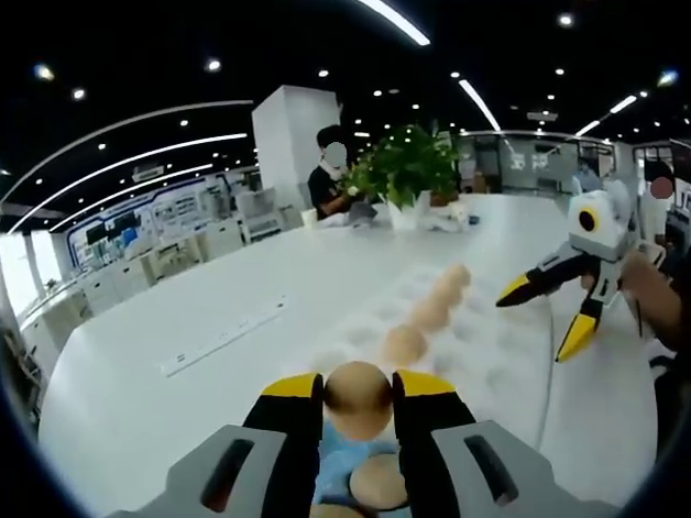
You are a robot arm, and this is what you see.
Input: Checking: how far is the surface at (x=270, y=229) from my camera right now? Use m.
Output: I'd estimate 2.822 metres.
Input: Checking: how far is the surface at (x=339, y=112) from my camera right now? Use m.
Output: I'd estimate 3.442 metres.
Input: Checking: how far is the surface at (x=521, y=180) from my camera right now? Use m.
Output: I'd estimate 4.447 metres.
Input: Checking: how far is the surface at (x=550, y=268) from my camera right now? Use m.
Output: I'd estimate 0.188 metres.
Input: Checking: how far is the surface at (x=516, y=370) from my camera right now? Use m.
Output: I'd estimate 0.148 metres.
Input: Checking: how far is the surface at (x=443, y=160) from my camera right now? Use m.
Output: I'd estimate 0.624 metres.
